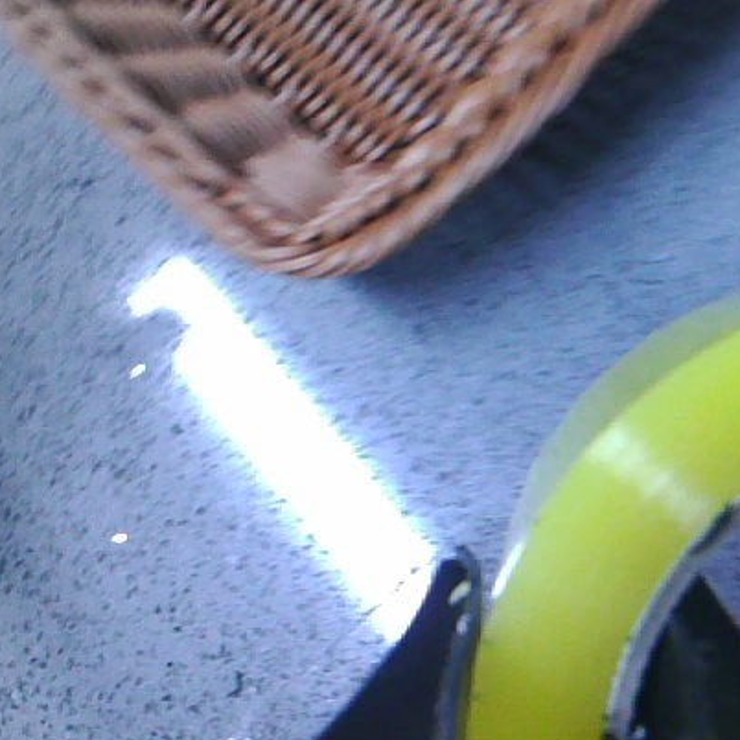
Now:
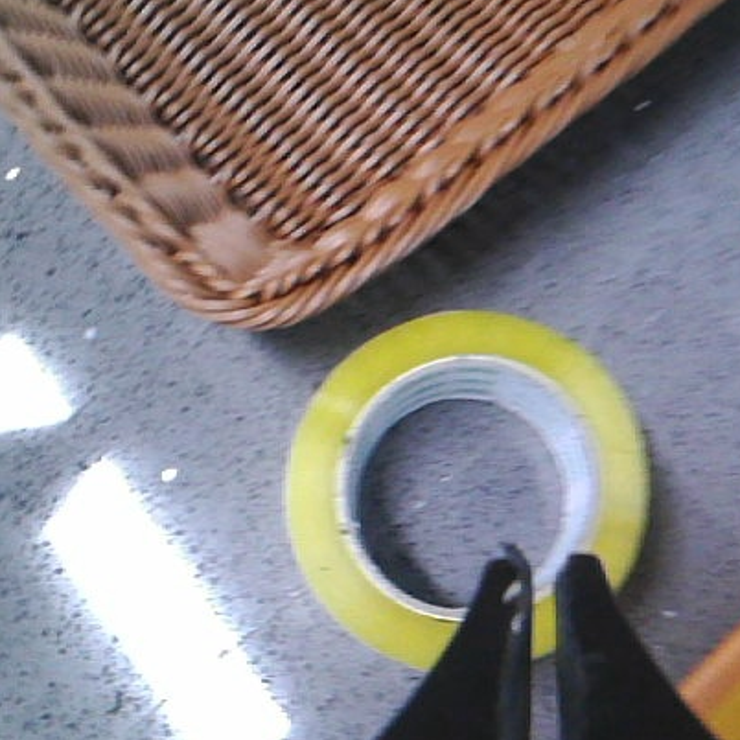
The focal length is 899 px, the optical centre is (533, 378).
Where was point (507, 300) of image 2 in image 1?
[629, 213]
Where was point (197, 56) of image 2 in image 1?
out of view
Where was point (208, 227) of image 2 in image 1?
[268, 158]
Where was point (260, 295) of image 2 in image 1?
[322, 237]
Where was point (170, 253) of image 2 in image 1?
[217, 196]
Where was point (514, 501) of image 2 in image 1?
hidden
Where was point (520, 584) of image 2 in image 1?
on the gripper
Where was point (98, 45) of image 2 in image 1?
out of view
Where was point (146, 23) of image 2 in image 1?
out of view
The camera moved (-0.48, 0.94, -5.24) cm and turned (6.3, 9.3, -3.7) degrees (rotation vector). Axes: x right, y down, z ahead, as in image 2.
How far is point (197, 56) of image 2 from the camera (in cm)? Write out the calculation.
Same point in image 1: out of view, so can't triangulate
Depth ~ 33.0 cm
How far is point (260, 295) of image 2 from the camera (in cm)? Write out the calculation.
Same point in image 1: (322, 237)
Lens distortion: small
Corrected for the turn = (322, 237) rotated by (-6.3, -9.3, 3.7) degrees = (171, 314)
Disparity in x = 171 - 260 = -89 px
Pixels from centre = 171 - 533 = -362 px
Depth = (focal length * move right - pixels from centre * move ahead) / disparity = (899 * (-0.48) - (-362) * (-5.24)) / (-89) = (-431.52 - 1896.88) / (-89) = -2328.4 / (-89) = 26.2 cm
